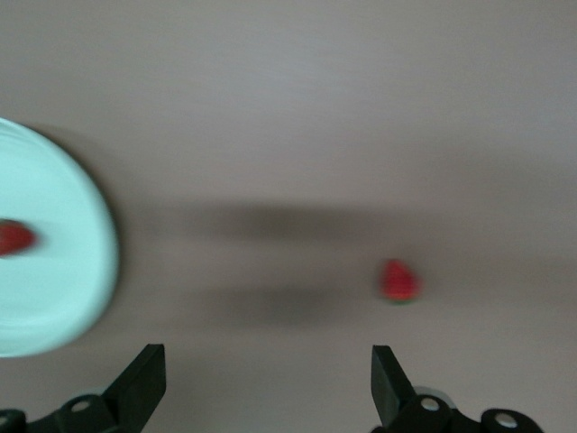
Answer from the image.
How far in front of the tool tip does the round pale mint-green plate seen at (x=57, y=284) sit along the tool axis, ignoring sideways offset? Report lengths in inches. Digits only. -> 5.3
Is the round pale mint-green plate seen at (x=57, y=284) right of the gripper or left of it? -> left
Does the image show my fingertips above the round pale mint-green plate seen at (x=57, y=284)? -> no
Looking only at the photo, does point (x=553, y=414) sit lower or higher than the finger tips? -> lower
